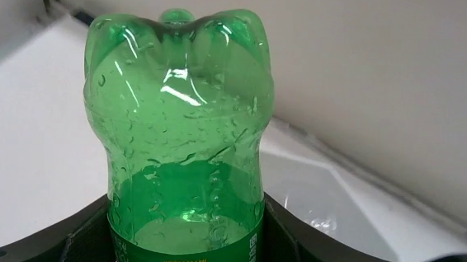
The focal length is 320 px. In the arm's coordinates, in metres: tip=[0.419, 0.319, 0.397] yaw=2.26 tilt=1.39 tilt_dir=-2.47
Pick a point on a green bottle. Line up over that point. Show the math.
Green bottle: at (180, 95)
Spot straight below the gripper: (189, 198)
Error right in the picture ≈ -0.004 m
Error up in the picture ≈ 0.005 m
Picture right, in the arm's axes = (cos(yaw), sin(yaw)) = (cos(2.26), sin(2.26)) = (-0.636, 0.772)
Picture up, in the arm's axes = (-sin(yaw), cos(yaw)) = (-0.772, -0.636)
Move = error right × picture right + error up × picture up = -0.004 × (-0.636, 0.772) + 0.005 × (-0.772, -0.636) = (-0.001, -0.006) m
Goal = tip + move = (0.419, 0.319) + (-0.001, -0.006) = (0.418, 0.313) m
Distance to move = √((-0.001)² + (-0.006)²) = 0.006 m
Lined up before moving (within 0.02 m)? 0.006 < 0.02, so yes
